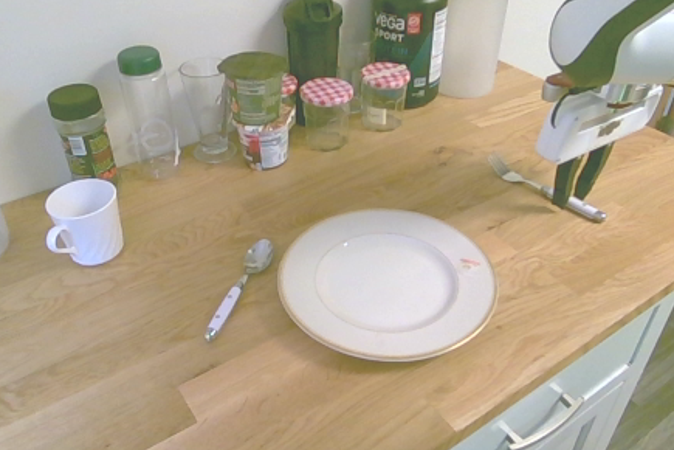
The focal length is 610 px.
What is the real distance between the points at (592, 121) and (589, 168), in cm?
11.9
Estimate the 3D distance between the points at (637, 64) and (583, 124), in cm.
15.2
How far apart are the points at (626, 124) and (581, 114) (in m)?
0.120
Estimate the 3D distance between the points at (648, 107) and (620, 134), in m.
0.053
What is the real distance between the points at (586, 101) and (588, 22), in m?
0.166
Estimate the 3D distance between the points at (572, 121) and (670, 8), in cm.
21.3
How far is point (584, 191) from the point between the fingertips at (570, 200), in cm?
2.6
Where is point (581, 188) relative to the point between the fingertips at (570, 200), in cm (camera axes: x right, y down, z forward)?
1.9, -1.8, 0.8
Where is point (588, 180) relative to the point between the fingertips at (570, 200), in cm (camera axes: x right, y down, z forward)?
2.2, -2.8, -0.5
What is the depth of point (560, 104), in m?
0.706
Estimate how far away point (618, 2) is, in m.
0.541
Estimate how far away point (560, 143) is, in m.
0.724
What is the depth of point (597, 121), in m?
0.750
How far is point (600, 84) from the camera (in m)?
0.615
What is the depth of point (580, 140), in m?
0.746
